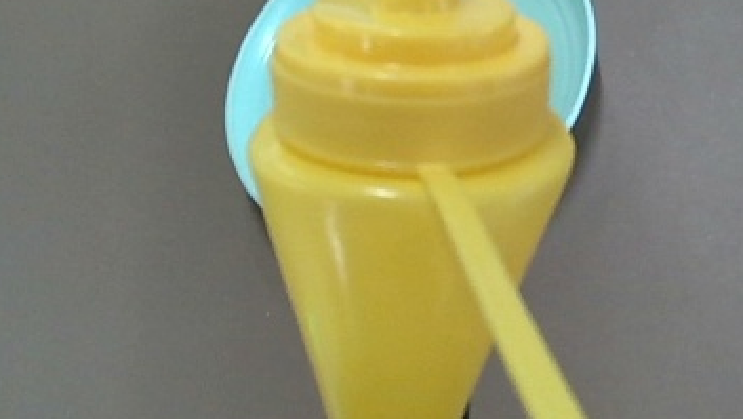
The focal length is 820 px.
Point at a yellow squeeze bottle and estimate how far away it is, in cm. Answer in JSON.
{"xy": [411, 68], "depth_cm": 10.3}
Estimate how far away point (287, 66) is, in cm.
10.6
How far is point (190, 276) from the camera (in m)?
0.421
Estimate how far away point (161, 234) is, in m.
0.440
